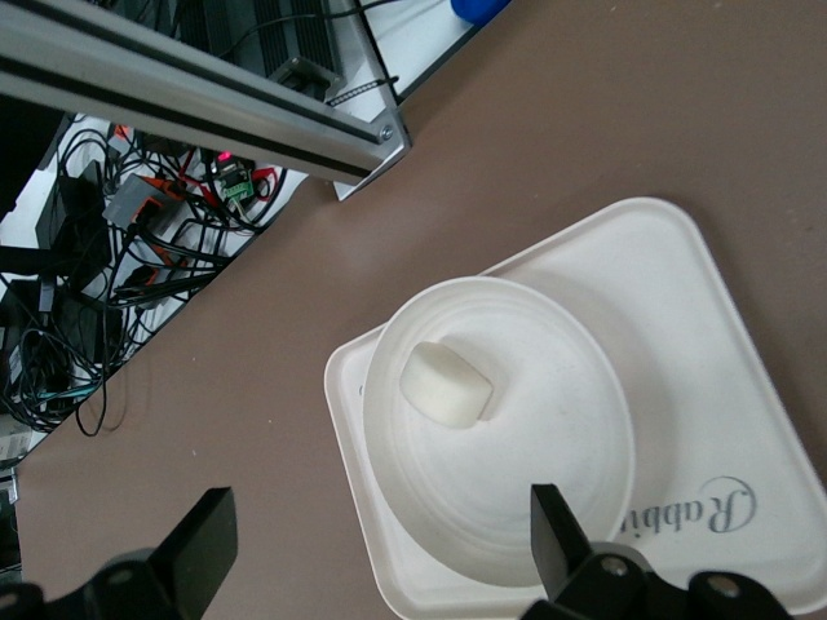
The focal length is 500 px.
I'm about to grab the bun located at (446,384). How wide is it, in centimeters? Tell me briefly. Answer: The width of the bun located at (446,384) is 6.1 cm.
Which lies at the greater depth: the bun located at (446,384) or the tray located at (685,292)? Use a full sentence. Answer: In this photo, of the bun located at (446,384) and the tray located at (685,292), the more distant one is the bun.
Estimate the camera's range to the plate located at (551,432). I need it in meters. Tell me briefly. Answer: The depth of the plate located at (551,432) is 0.320 m.
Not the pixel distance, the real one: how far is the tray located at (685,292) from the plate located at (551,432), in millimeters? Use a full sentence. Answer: In the real scene, the tray located at (685,292) and the plate located at (551,432) are separated by 117 mm, point to point.
